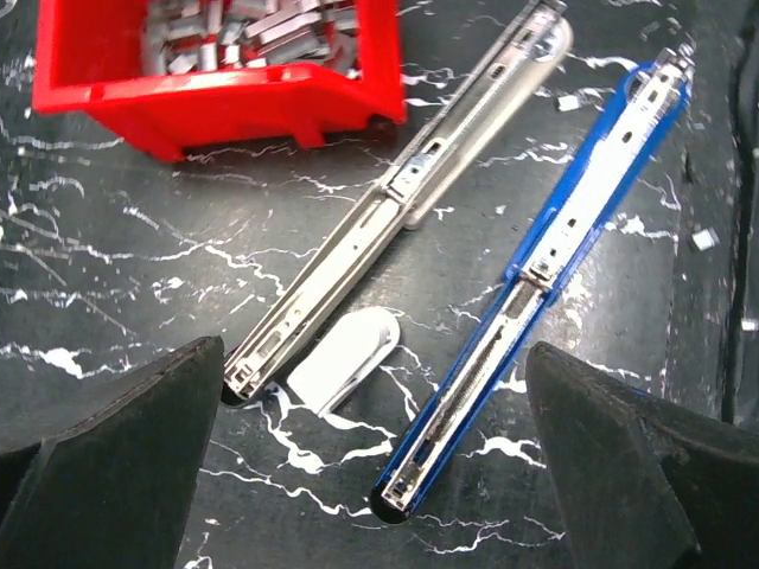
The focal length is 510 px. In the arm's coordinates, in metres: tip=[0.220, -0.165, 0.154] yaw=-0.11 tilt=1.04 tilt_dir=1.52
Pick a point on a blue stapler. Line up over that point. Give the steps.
Blue stapler: pixel (575, 227)
Spot straight below the gripper: (400, 360)
Offset right in the picture ≈ 0.091 m
Offset up in the picture ≈ 0.066 m
Picture right, in the arm's axes = (cos(yaw), sin(yaw)) = (cos(-0.11), sin(-0.11)) = (0.994, -0.110)
Picture up, in the arm's axes = (-sin(yaw), cos(yaw)) = (0.110, 0.994)
Move = offset right * picture right + offset up * picture up = 0.091 * (0.994, -0.110) + 0.066 * (0.110, 0.994) = (0.098, 0.056) m
New position = tip + move = (0.220, -0.165) + (0.098, 0.056) = (0.318, -0.109) m
Length of the move = sqrt(0.098^2 + 0.056^2) = 0.113 m
Lined up before the move (within 0.02 m)? 0.113 >= 0.02, so no
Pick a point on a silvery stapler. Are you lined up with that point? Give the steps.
Silvery stapler: pixel (397, 196)
Spot straight below the gripper: (400, 360)
Offset right in the picture ≈ 0.001 m
Offset up in the picture ≈ 0.086 m
Picture right, in the arm's axes = (cos(yaw), sin(yaw)) = (cos(-0.11), sin(-0.11)) = (0.994, -0.110)
Picture up, in the arm's axes = (-sin(yaw), cos(yaw)) = (0.110, 0.994)
Move = offset right * picture right + offset up * picture up = 0.001 * (0.994, -0.110) + 0.086 * (0.110, 0.994) = (0.010, 0.085) m
New position = tip + move = (0.220, -0.165) + (0.010, 0.085) = (0.230, -0.080) m
Length of the move = sqrt(0.010^2 + 0.085^2) = 0.086 m
Lined up (within 0.02 m)? 0.086 >= 0.02, so no
